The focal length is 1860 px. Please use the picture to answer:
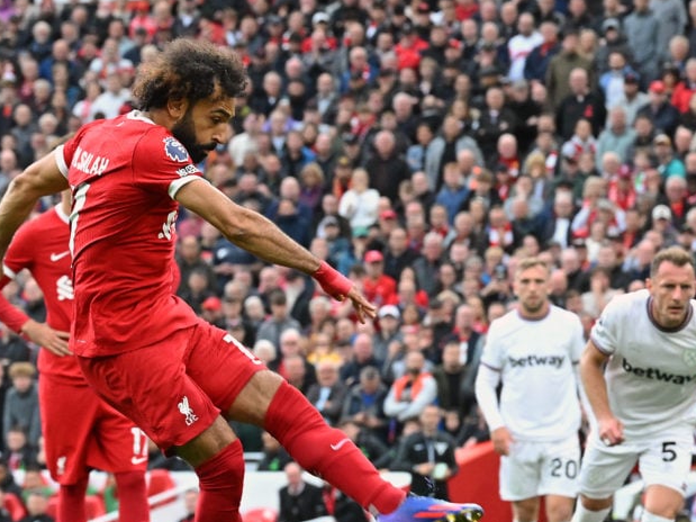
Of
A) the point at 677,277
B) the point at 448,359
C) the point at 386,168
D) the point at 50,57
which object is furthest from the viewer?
the point at 50,57

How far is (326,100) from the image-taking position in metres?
24.8

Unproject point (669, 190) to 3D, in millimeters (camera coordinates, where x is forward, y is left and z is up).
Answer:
(19609, -3408, 747)

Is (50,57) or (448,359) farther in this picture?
(50,57)

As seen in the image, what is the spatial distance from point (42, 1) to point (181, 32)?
11.9 feet

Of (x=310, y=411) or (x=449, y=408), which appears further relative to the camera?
(x=449, y=408)

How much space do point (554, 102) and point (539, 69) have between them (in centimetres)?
71

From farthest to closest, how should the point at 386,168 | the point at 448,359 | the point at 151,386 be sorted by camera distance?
1. the point at 386,168
2. the point at 448,359
3. the point at 151,386

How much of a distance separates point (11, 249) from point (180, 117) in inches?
138

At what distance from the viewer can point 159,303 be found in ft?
26.0

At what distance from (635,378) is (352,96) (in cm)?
1419

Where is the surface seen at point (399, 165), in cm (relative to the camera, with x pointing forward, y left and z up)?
(2274, -63, 116)

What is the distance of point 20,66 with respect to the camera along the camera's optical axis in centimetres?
2826

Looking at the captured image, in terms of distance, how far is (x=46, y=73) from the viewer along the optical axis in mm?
28191

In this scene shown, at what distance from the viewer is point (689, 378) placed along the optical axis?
35.2 feet

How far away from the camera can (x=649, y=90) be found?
72.6ft

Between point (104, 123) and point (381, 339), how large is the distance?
40.3 feet

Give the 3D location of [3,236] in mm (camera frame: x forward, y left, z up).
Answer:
(8912, 1629, 114)

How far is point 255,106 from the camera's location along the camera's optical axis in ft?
84.0

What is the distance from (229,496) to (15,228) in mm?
1866

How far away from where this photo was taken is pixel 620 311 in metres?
10.5

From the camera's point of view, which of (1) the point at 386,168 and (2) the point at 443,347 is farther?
(1) the point at 386,168

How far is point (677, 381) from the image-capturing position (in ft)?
35.2
